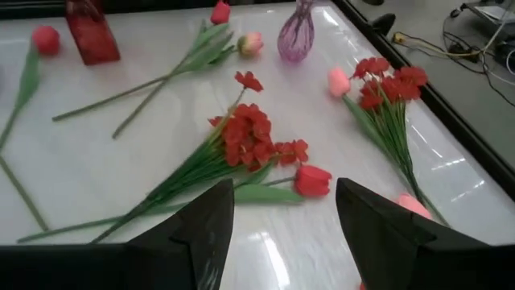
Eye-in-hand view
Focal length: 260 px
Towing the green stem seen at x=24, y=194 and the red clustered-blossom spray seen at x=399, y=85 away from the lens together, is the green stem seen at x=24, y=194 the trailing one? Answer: yes
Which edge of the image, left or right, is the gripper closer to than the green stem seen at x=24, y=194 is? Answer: right
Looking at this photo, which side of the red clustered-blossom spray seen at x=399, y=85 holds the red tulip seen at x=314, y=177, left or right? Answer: left
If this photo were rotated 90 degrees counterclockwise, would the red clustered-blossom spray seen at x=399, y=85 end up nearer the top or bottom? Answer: top
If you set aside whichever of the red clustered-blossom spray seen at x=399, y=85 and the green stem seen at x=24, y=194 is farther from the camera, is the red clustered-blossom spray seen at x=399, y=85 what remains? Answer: no
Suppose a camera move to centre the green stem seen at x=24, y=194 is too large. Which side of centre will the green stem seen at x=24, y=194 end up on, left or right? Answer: right
